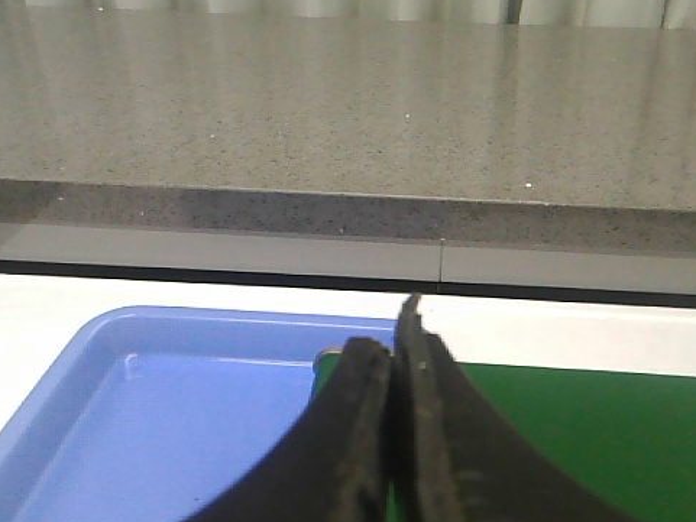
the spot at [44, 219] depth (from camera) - 62.0 cm
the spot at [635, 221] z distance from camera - 55.5 cm
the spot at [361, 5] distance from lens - 113.0 cm
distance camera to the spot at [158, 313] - 54.1 cm
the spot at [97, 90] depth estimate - 80.0 cm
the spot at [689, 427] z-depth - 38.2 cm
